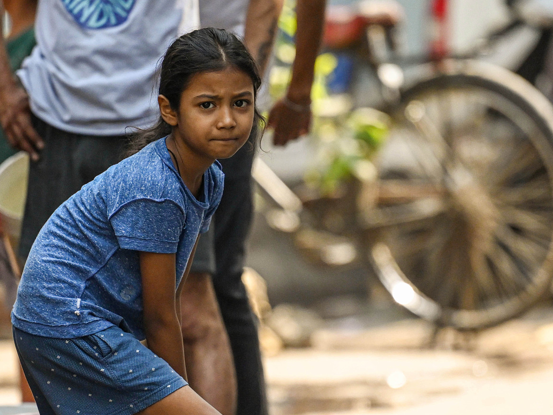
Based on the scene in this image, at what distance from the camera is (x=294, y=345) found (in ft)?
52.3

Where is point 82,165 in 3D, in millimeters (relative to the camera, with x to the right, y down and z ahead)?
(-479, -104, 7146)

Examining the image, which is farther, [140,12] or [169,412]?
[140,12]

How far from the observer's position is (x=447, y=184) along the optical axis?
15052 millimetres

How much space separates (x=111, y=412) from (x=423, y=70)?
1228cm

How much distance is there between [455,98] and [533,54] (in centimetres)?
255

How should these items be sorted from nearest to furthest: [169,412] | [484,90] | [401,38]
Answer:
[169,412]
[484,90]
[401,38]

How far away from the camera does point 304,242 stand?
50.5 ft

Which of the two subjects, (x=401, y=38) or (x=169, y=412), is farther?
(x=401, y=38)

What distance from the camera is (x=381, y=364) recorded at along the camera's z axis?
14411 millimetres

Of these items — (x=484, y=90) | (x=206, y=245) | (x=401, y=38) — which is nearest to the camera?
(x=206, y=245)

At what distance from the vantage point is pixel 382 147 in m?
15.4

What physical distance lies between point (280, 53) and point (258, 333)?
25.7 ft

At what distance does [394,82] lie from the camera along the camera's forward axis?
605 inches

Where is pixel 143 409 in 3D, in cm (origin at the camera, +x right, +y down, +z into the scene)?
(-24, 36, 523)

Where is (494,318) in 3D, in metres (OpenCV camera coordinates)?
(1.12, 0.57, 14.83)

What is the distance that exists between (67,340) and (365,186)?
9.93 meters

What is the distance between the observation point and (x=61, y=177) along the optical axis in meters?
7.23

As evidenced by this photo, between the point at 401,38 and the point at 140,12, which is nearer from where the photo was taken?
the point at 140,12

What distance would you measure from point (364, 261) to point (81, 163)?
8.42 metres

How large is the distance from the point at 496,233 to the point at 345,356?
1030 mm

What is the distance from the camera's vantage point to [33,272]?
540 cm

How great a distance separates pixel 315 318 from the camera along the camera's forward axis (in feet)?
55.9
